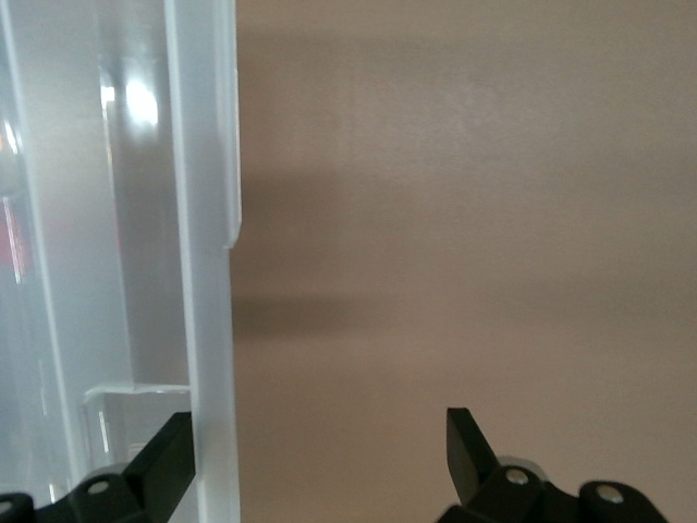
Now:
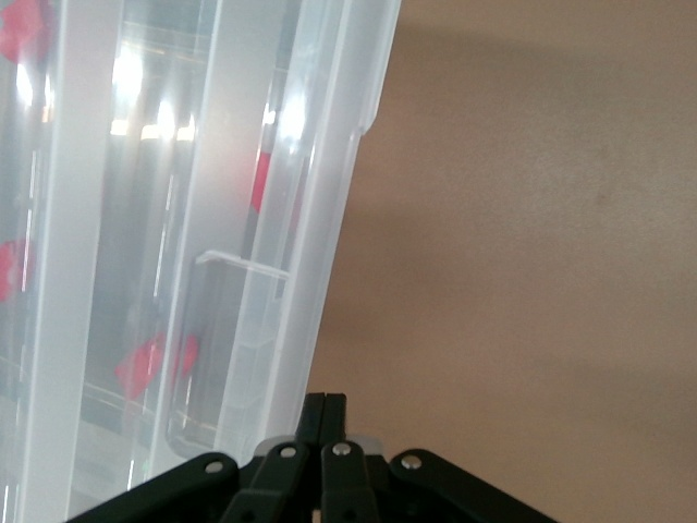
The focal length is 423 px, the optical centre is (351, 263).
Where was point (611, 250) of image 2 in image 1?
[369, 214]
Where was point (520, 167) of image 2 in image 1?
[261, 152]
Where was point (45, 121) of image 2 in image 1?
out of view
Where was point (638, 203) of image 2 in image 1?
[381, 164]
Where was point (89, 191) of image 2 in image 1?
out of view
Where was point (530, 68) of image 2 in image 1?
[242, 49]
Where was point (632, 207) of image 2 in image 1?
[376, 170]
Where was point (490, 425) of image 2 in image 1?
[311, 403]
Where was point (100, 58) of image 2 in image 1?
out of view
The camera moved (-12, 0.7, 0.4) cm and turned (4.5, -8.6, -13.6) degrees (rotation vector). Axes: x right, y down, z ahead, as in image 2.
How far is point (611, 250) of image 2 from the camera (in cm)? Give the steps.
Same point in image 1: (369, 214)
Lens distortion: small
With the camera's turn undone = (369, 214) rotated by (-4.5, 8.6, 13.6) degrees = (440, 260)
Shift in x = 440 - 611 = -171 px
Pixels from centre = 440 - 351 = 89 px
Depth = (focal length * move right - pixels from centre * move ahead) / shift = (423 * (-12) - 89 * 0.4) / (-171) = (-5076 - 35.6) / (-171) = -5111.6 / (-171) = 29.9 cm
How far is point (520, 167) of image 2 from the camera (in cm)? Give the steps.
Same point in image 1: (261, 152)
Lens distortion: small
With the camera's turn undone = (261, 152) rotated by (-4.5, 8.6, 13.6) degrees = (350, 178)
Shift in x = 350 - 520 = -170 px
Pixels from centre = 350 - 351 = -1 px
Depth = (focal length * move right - pixels from centre * move ahead) / shift = (423 * (-12) - (-1) * 0.4) / (-170) = (-5076 - (-0.4)) / (-170) = -5075.6 / (-170) = 29.9 cm
